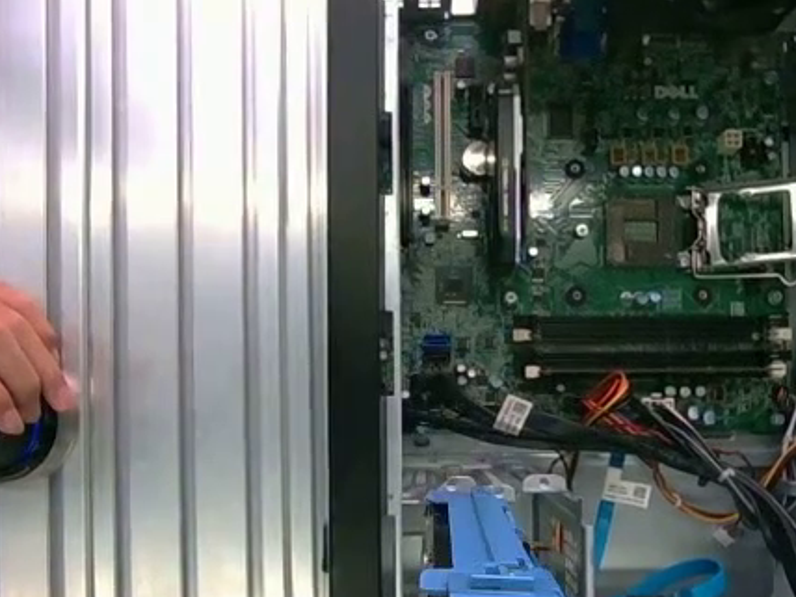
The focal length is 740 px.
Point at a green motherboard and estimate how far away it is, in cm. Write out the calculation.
Pixel: (599, 294)
Endpoints: (594, 43), (594, 384)
Size in the image = 384 - 43 = 341 px
True size ~ 19.9 cm
Depth = focal length * true size / size in the image = 740 * 19.9 / 341 = 43.2 cm
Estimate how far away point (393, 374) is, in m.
0.277
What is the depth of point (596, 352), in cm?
42.0
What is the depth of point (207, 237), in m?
0.446
